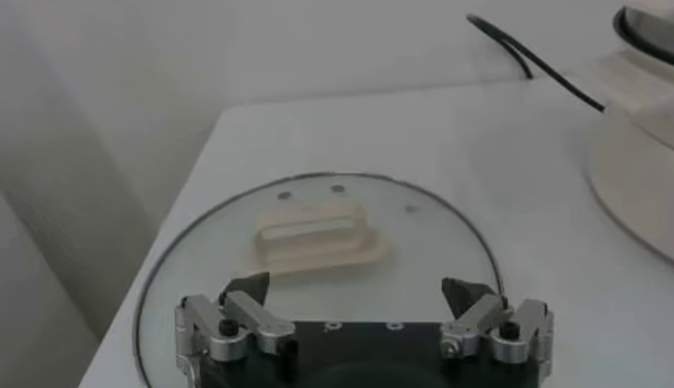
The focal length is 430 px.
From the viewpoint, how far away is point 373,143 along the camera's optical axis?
1.673 feet

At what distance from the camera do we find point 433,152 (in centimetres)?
48.3

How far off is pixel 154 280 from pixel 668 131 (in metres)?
0.40

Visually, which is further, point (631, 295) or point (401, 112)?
point (401, 112)

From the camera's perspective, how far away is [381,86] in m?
0.62

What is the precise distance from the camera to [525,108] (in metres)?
0.55

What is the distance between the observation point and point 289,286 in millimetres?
335

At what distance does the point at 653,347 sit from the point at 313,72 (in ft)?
1.63

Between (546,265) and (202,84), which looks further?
(202,84)

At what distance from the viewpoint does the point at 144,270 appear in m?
0.36

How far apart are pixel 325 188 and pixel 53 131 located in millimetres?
510

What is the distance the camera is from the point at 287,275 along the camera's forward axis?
342 mm

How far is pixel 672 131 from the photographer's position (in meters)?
0.29

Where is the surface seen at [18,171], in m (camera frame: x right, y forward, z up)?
(-0.542, 0.713, 0.037)

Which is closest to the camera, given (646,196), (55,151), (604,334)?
(604,334)

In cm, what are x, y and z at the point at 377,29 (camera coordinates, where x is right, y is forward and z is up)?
(5.6, 57.7, 22.5)

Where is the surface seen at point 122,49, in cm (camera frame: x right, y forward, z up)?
(-30.4, 59.1, 20.3)

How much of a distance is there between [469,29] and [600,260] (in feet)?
1.21

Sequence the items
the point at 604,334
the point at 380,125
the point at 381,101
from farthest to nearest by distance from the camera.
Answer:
the point at 381,101
the point at 380,125
the point at 604,334

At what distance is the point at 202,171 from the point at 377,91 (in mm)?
285

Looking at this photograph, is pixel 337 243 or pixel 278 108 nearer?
pixel 337 243

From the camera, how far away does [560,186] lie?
1.354 feet

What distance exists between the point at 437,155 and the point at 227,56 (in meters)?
0.33
